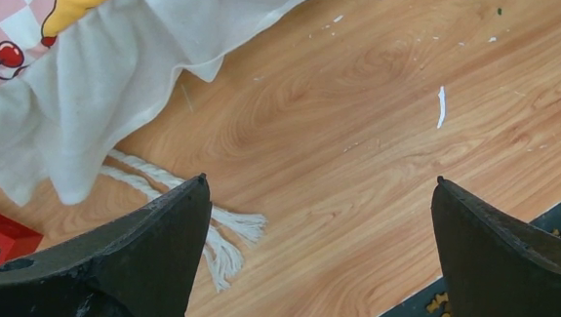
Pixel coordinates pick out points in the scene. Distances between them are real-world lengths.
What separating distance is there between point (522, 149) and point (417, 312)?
150 millimetres

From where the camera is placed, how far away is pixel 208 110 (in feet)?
1.067

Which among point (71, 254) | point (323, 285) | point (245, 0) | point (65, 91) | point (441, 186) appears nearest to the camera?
point (71, 254)

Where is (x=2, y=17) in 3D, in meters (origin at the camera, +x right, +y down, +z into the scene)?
(-0.129, -0.067, 0.207)

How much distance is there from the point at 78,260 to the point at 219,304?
0.818 feet

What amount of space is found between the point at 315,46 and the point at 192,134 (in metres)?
0.116

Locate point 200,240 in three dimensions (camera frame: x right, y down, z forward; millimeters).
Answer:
(-26, 27, 143)

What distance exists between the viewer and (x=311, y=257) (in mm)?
314

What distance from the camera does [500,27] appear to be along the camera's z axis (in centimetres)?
31.8

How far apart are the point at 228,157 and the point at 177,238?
0.205 m

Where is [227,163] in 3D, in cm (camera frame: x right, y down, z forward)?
(-3.8, 0.3, 32.2)

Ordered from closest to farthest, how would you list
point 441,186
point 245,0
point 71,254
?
1. point 71,254
2. point 441,186
3. point 245,0

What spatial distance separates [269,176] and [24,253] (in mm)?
175

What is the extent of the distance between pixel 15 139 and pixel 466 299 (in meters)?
0.224

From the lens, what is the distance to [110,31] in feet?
0.740

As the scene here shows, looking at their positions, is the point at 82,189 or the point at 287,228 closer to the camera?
the point at 82,189

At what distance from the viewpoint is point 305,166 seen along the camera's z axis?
318 mm

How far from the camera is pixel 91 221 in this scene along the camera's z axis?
0.324 m

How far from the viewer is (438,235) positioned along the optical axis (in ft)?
0.450

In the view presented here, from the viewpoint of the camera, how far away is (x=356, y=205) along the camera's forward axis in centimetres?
31.4

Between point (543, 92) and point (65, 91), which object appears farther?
point (543, 92)

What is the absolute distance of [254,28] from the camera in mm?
272
